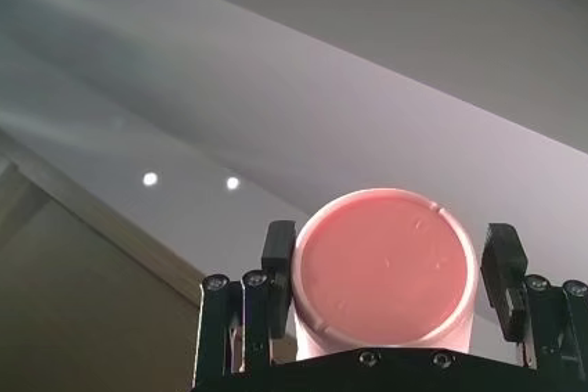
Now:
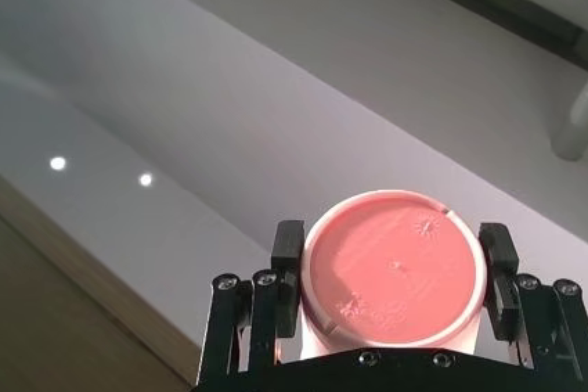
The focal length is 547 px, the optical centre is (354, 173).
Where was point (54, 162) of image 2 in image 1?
[146, 179]
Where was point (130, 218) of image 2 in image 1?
[216, 222]
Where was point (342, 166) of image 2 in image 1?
[406, 145]
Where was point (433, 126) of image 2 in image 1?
[491, 91]
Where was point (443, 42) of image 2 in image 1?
[493, 1]
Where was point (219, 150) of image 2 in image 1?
[287, 146]
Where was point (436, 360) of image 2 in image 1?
on the gripper
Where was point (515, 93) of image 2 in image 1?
[577, 42]
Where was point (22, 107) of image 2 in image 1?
[108, 132]
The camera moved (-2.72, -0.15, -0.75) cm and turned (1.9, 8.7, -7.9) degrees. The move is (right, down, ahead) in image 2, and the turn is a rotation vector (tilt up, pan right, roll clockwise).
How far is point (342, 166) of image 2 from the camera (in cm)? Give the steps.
In image 1: (406, 145)
Lens distortion: small
With the camera's turn undone = (406, 145) rotated by (-1.9, -8.7, 7.9) degrees = (325, 165)
Shift in x = 325 - 342 = -17 px
Pixels from centre = 325 - 354 = -29 px
Depth = (focal length × move right - pixels from centre × move ahead) / shift = (547 × (-2.72) - (-29) × (-0.75)) / (-17) = (-1487.84 - 21.75) / (-17) = -1509.59 / (-17) = 88.8 cm
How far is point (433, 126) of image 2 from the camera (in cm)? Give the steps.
In image 1: (491, 91)
Lens distortion: small
With the camera's turn undone = (491, 91) rotated by (-1.9, -8.7, 7.9) degrees = (414, 125)
Shift in x = 414 - 433 = -19 px
Pixels from centre = 414 - 354 = 60 px
Depth = (focal length × move right - pixels from centre × move ahead) / shift = (547 × (-2.72) - 60 × (-0.75)) / (-19) = (-1487.84 - (-45)) / (-19) = -1442.84 / (-19) = 75.9 cm
